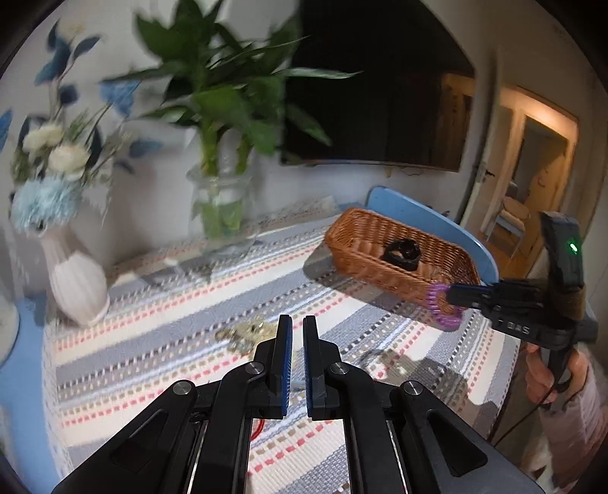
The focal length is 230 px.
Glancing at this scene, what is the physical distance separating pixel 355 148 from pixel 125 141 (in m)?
0.427

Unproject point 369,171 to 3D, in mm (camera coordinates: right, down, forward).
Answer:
(219, -271, 665)

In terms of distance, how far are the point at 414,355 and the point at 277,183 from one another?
1.427 feet

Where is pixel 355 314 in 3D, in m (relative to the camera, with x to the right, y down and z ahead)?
(0.085, 0.082, 0.337)

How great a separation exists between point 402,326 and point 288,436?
228 millimetres

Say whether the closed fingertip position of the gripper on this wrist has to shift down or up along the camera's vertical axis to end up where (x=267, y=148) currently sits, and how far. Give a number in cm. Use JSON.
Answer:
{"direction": "up", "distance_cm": 16.7}

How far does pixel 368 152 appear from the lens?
46.6cm

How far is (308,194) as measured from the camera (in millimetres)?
578

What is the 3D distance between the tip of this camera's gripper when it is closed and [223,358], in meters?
0.177

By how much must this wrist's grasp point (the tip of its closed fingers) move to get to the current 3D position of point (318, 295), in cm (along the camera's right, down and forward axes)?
(3.1, 2.1, 23.2)

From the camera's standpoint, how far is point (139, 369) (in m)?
0.215

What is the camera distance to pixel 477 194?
4.239 feet

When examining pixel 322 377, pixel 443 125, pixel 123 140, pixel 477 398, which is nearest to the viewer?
pixel 322 377

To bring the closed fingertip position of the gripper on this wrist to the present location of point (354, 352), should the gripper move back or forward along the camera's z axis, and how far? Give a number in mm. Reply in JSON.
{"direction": "forward", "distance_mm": 153}

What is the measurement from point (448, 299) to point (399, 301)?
162 mm

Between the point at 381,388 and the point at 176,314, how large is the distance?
30.4 centimetres

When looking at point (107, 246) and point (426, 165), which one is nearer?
point (107, 246)

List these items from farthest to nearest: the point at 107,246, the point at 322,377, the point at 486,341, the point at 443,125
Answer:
the point at 443,125 → the point at 107,246 → the point at 486,341 → the point at 322,377

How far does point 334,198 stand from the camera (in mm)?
642

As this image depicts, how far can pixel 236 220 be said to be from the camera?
15.11 inches

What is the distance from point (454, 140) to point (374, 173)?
16.63 inches

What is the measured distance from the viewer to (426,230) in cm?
55.6

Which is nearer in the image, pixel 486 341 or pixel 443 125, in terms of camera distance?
pixel 486 341

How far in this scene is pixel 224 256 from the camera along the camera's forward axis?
405 mm

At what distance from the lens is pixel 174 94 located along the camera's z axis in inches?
8.02

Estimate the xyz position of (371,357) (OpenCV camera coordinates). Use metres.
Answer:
(0.096, 0.129, 0.278)

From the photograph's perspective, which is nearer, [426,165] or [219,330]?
[219,330]
